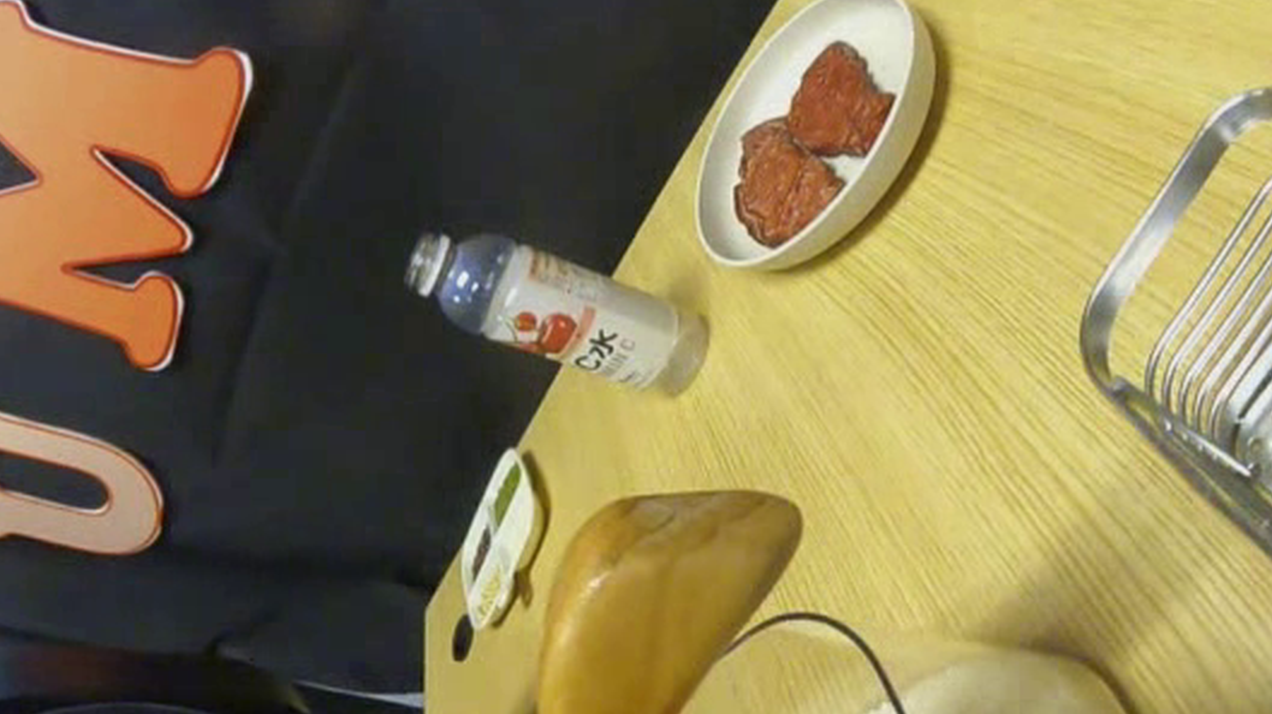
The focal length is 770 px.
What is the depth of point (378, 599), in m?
1.111
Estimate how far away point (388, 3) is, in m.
0.559
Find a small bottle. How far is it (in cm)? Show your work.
Pixel: (537, 304)
Edge pixels: (411, 254), (698, 366)
Apparent size = √((698 - 411)² + (366 - 254)²) = 308 px
Actual size ≈ 19.9 cm
Distance = focal length · actual size / apparent size = 770 · 19.9 / 308 = 49.7 cm
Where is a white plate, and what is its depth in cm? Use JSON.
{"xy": [857, 15], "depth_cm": 41.2}
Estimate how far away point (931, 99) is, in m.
0.358
